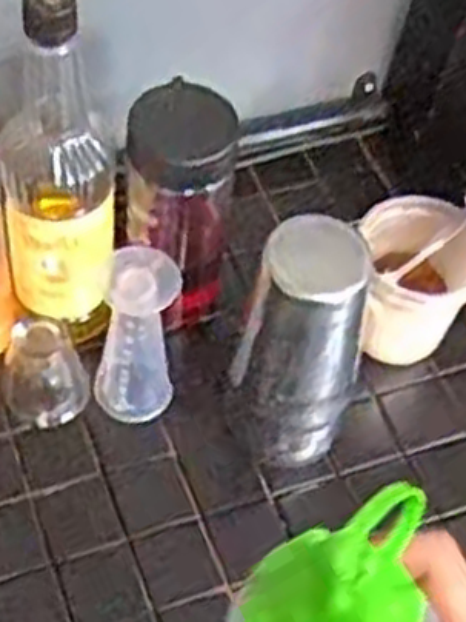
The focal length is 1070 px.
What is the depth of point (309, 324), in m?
0.641
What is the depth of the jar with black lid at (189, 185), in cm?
73.8
